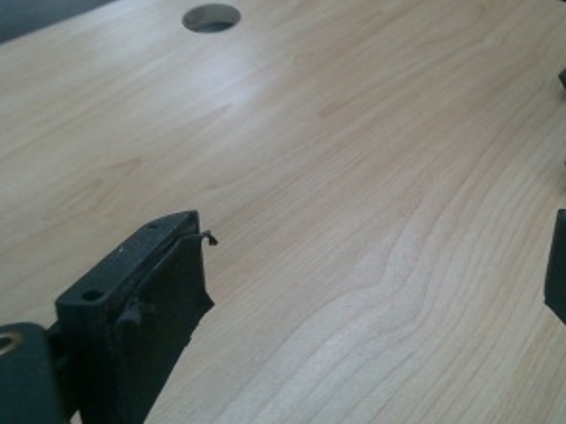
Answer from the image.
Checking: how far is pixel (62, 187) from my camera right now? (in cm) 25.8
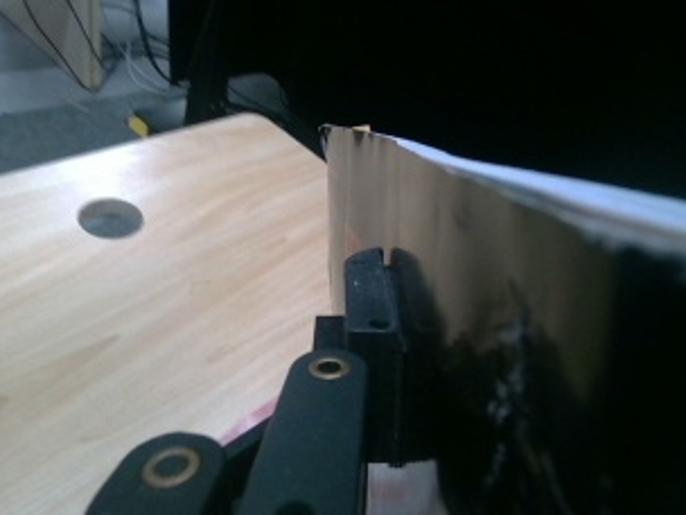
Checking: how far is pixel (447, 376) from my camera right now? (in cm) 7.8
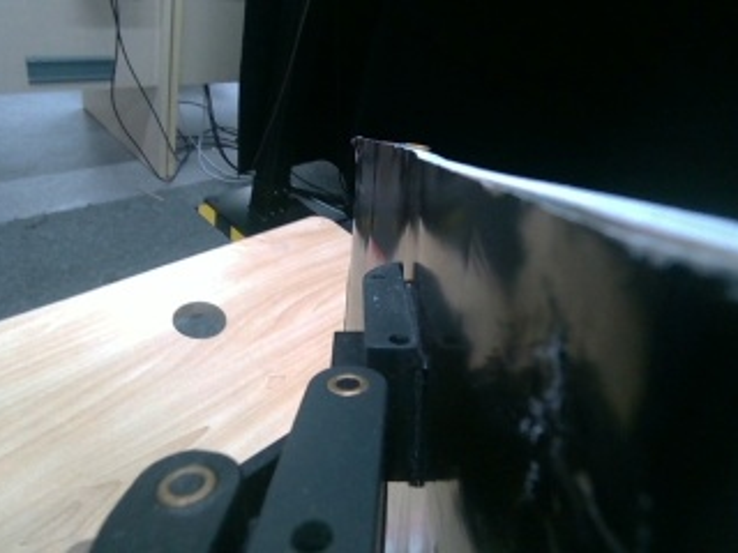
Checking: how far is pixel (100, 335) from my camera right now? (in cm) 43.5
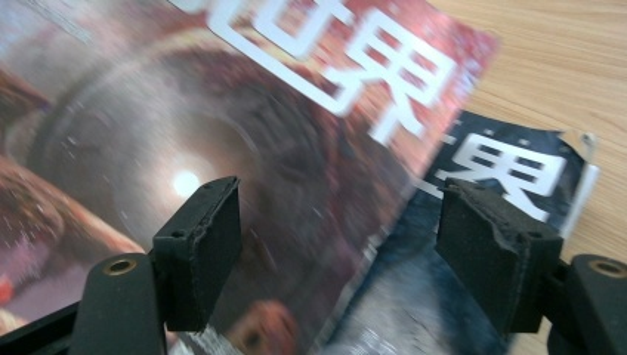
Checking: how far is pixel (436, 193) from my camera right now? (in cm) 12.7
